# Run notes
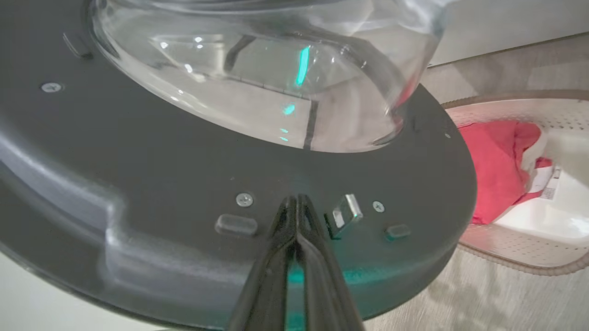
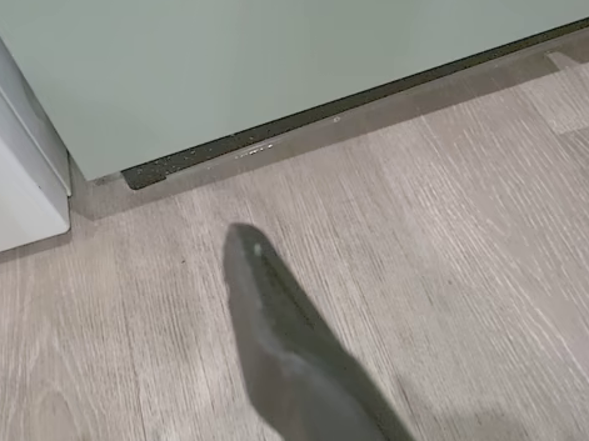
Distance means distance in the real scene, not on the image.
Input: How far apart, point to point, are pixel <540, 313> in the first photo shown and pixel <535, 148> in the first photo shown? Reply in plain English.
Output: Pixel <540, 313> in the first photo shown and pixel <535, 148> in the first photo shown sit about 295mm from each other.
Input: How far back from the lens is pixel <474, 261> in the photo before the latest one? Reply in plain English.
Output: The camera sees pixel <474, 261> in the photo before the latest one at a depth of 479mm.
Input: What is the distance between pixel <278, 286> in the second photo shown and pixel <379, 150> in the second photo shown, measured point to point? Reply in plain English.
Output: The straight-line distance between pixel <278, 286> in the second photo shown and pixel <379, 150> in the second photo shown is 491mm.
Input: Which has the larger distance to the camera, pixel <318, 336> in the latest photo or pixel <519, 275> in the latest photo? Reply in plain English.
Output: Comparing pixel <318, 336> in the latest photo with pixel <519, 275> in the latest photo, the object at greater depth is pixel <519, 275> in the latest photo.
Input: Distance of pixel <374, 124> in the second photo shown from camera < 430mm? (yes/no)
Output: no
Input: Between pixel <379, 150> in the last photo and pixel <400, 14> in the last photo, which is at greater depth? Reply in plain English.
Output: From the camera's viewpoint, the farther of pixel <379, 150> in the last photo and pixel <400, 14> in the last photo is pixel <379, 150> in the last photo.
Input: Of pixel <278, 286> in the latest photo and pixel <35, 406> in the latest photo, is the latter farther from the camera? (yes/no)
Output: yes
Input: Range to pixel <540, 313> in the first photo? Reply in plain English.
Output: The distance between the lens and pixel <540, 313> in the first photo is 364mm.
